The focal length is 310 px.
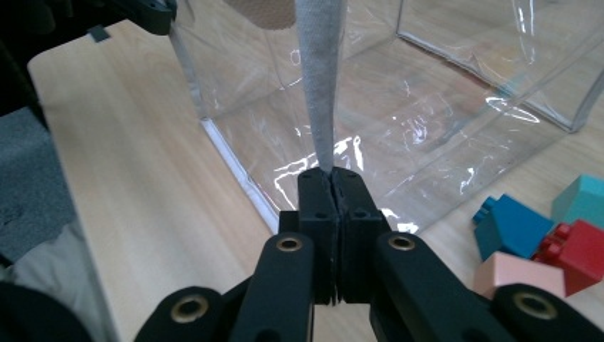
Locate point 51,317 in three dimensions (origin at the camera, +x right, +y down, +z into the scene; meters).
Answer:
(-0.193, 0.112, 0.238)

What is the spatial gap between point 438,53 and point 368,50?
0.242ft

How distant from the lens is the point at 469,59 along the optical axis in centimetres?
31.8

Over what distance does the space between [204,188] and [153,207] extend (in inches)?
1.67

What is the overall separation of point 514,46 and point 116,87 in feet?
1.441

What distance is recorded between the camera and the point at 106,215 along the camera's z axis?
0.246 meters

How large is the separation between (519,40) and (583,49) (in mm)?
56

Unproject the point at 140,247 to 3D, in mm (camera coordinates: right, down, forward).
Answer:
(-118, 55, 226)

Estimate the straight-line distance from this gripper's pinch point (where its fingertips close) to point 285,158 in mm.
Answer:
152

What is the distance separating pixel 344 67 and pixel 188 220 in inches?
8.62

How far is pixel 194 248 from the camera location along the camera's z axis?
0.723 feet

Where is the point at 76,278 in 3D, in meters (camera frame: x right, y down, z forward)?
(-0.203, 0.097, 0.277)

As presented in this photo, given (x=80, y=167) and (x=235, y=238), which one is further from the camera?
(x=80, y=167)

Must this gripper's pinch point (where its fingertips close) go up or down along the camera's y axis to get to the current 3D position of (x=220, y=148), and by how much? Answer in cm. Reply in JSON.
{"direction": "up", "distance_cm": 2.7}

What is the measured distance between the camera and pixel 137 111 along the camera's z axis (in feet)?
1.057

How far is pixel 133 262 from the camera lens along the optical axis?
8.62 inches

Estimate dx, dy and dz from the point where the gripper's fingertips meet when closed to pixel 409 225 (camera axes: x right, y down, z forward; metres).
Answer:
(0.066, 0.031, 0.102)

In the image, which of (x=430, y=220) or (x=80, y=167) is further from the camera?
(x=80, y=167)

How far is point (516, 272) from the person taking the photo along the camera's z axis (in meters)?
0.158

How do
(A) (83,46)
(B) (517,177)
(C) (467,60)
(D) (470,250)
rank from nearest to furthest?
(D) (470,250) → (B) (517,177) → (C) (467,60) → (A) (83,46)

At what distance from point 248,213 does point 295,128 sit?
0.302ft

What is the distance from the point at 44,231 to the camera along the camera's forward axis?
0.989 metres

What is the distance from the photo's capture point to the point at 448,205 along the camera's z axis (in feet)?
0.725

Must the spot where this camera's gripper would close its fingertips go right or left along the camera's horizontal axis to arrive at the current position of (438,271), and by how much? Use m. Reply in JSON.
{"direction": "right", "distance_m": 0.018}

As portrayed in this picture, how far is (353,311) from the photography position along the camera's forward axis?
185 mm

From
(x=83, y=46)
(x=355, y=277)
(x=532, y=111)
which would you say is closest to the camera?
(x=355, y=277)

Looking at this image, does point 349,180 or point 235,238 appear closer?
point 349,180
